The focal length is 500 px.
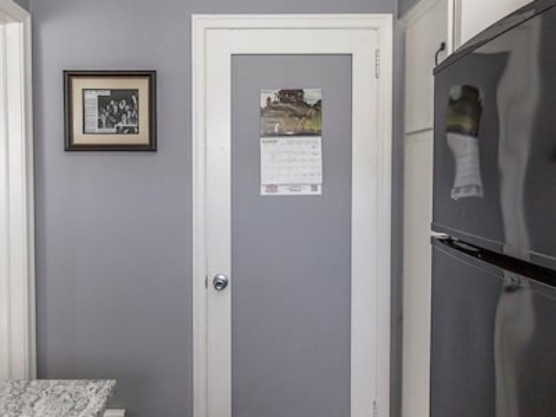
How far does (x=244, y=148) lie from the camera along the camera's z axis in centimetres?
226

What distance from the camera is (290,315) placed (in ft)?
7.68

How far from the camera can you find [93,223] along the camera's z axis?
88.6 inches

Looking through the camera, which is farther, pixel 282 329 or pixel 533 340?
pixel 282 329

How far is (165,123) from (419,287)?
4.19ft

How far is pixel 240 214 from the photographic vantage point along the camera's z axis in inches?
90.0

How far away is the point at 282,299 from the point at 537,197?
5.71 ft

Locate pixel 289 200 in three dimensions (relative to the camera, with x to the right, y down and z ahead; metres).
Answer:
(0.05, -0.04, 2.29)

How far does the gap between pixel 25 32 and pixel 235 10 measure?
918 millimetres

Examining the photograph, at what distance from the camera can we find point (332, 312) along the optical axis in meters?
2.35

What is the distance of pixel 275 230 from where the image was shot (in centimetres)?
230

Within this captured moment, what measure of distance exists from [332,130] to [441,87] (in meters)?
1.25

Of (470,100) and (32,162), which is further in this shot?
(32,162)

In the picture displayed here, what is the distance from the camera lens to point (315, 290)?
2.34 meters

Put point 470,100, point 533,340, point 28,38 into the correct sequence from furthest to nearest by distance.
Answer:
point 28,38
point 470,100
point 533,340

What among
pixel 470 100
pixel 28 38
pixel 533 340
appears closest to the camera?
pixel 533 340

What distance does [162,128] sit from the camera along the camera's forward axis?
7.32 feet

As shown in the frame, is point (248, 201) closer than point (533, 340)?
No

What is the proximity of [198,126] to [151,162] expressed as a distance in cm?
27

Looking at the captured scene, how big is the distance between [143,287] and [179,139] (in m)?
0.70

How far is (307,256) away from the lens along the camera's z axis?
232cm

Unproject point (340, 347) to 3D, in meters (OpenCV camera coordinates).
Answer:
(0.28, 0.63, 2.37)

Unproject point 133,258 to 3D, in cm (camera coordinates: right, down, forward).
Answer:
(-66, 23, 228)
